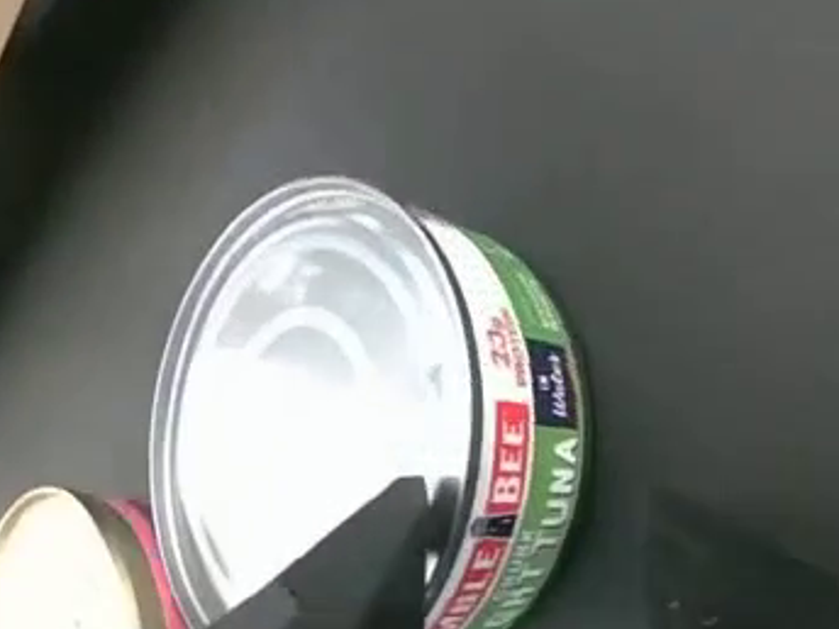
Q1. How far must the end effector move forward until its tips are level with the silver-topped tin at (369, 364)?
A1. Roughly 0.014 metres.

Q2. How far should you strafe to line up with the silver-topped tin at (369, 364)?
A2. Estimate: 0.025 metres to the left.

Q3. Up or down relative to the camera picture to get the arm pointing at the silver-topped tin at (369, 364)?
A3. The gripper should go up.

